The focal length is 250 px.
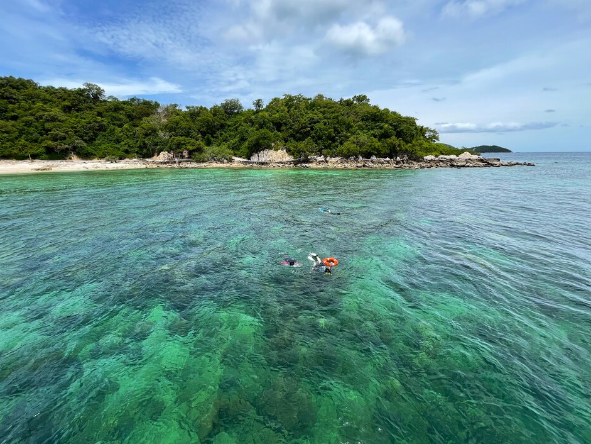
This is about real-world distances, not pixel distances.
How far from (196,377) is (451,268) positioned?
1132 centimetres

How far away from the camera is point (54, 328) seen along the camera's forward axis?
25.6 ft

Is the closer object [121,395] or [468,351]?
[121,395]

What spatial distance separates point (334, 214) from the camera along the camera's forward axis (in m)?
21.8

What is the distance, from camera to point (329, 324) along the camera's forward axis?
810 centimetres

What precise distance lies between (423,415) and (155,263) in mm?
11954

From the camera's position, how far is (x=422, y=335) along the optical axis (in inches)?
302

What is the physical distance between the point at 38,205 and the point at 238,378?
30798mm

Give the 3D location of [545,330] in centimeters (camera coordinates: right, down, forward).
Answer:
(772, 334, 791)

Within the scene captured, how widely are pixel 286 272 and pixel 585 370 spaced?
9.36 metres

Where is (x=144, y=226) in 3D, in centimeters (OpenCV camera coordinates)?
(-1094, 29, 1825)

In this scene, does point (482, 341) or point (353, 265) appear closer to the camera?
point (482, 341)

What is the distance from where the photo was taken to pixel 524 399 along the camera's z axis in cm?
576

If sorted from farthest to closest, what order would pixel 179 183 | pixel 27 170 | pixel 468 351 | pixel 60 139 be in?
pixel 60 139 → pixel 27 170 → pixel 179 183 → pixel 468 351

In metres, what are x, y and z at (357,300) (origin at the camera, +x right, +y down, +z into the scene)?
(2.29, 2.90, 9.46)

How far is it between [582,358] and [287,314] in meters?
8.16

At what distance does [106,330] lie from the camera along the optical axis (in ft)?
25.5

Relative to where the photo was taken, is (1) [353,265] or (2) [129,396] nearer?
(2) [129,396]

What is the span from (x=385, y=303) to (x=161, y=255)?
1103 centimetres

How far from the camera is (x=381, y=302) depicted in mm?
9314

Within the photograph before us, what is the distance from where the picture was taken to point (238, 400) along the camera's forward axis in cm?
562

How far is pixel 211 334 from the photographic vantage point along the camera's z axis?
7662 mm

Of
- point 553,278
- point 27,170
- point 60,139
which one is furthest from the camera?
point 60,139
